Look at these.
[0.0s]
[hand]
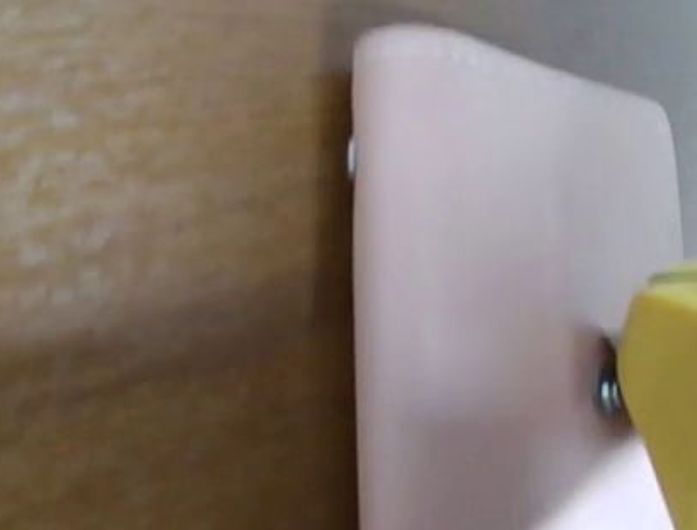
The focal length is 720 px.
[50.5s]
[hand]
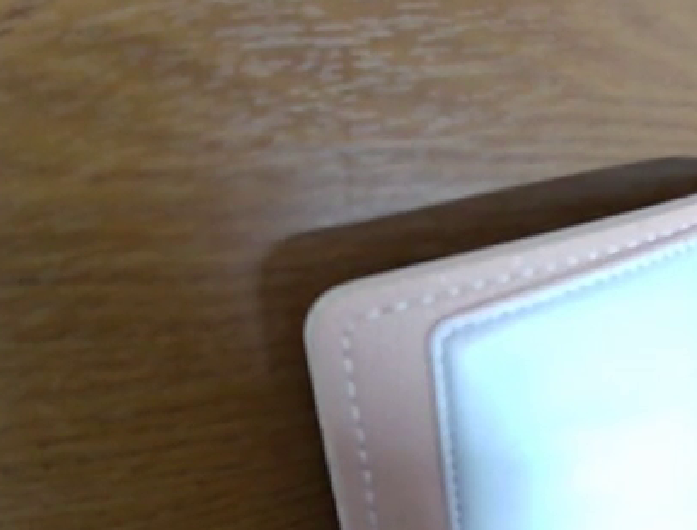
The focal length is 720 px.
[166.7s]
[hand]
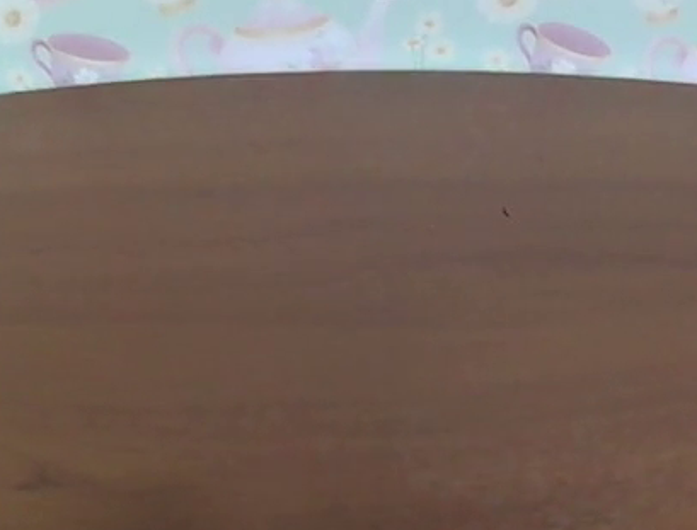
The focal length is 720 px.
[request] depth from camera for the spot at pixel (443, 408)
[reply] Somewhere near 23.1 centimetres.
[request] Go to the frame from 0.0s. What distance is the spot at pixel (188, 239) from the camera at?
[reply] Somewhere near 8.8 centimetres.
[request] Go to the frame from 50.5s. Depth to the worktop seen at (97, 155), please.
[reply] About 6.5 centimetres.
